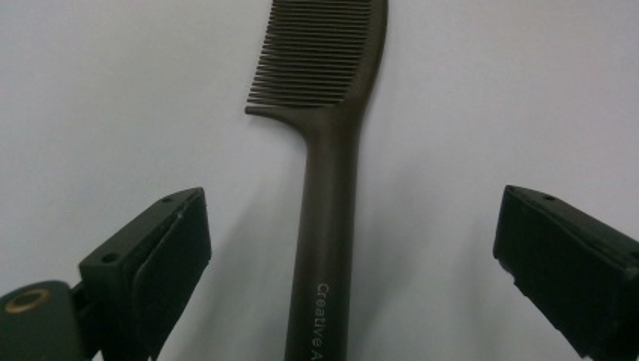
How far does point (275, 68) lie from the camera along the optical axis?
136mm

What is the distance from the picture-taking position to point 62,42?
0.459 feet

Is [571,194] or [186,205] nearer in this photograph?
[186,205]

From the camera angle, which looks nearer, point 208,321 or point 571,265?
point 571,265

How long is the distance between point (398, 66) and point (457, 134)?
40 mm

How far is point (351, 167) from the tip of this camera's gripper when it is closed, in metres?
0.01

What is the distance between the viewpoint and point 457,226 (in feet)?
0.42

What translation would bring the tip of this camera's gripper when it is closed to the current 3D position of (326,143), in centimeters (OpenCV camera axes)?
(-0.7, -2.1, 0.8)

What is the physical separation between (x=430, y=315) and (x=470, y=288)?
0.02 meters

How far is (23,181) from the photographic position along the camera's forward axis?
0.405ft

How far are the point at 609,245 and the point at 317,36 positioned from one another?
4.85 inches

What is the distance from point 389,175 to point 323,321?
2.44 inches

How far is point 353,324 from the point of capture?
116mm

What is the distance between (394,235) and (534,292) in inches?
2.07

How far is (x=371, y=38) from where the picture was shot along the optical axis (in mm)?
142

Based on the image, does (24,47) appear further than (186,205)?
Yes

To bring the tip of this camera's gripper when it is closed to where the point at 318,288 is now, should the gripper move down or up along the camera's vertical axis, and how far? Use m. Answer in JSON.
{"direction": "down", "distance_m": 0.026}

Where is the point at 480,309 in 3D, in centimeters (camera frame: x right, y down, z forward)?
(5.9, 4.8, 12.0)

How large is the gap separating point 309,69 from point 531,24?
11.2 cm

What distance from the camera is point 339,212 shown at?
0.11 m

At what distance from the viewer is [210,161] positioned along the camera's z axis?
130 millimetres

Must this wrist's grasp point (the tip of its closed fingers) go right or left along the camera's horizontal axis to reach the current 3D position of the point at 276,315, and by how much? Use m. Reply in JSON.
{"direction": "left", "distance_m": 0.025}

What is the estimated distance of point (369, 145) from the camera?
13.5cm

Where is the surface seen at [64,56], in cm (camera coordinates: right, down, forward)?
(-10.9, -5.3, 13.8)

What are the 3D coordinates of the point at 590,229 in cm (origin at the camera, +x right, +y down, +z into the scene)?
(5.6, 1.0, 6.7)

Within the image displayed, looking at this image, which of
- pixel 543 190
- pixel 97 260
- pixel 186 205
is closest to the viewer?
pixel 97 260

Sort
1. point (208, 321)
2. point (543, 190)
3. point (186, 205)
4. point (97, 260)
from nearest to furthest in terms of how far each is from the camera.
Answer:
point (97, 260) → point (186, 205) → point (208, 321) → point (543, 190)
